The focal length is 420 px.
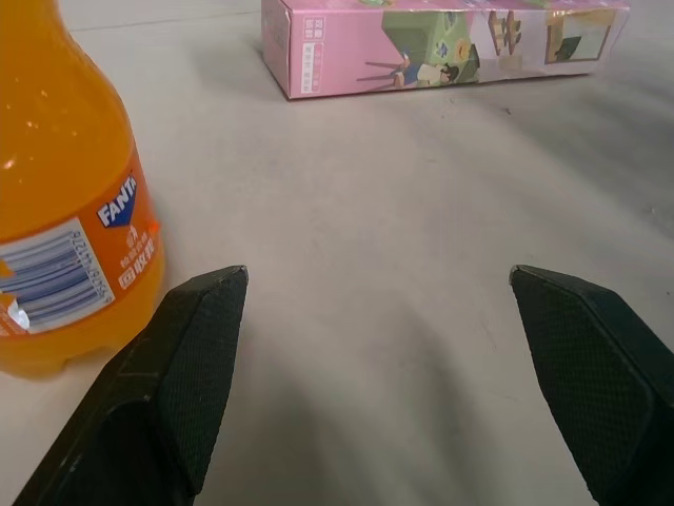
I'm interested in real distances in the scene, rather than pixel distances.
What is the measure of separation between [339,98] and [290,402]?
0.194 metres

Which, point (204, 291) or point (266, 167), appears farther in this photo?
point (266, 167)

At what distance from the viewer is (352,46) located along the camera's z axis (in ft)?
0.783

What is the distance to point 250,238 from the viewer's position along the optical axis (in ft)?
0.556

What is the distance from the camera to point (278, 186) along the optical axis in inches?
7.63

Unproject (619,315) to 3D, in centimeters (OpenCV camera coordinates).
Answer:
(4.9, 1.1, 7.1)

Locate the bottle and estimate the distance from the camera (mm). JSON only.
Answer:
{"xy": [63, 201], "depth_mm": 91}

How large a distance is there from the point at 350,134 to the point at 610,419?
7.63 inches

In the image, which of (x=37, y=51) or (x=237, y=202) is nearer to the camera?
(x=37, y=51)

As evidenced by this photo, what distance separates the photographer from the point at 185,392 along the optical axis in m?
0.067

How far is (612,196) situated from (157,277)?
0.218 meters

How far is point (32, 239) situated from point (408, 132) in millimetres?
196

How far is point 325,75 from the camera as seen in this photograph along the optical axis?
0.243 m

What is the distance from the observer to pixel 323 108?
248mm

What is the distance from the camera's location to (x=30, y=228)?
0.289 ft

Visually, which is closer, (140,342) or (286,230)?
(140,342)

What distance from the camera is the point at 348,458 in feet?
0.378

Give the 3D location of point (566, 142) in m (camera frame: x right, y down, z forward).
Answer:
(0.138, -0.067, 0.250)
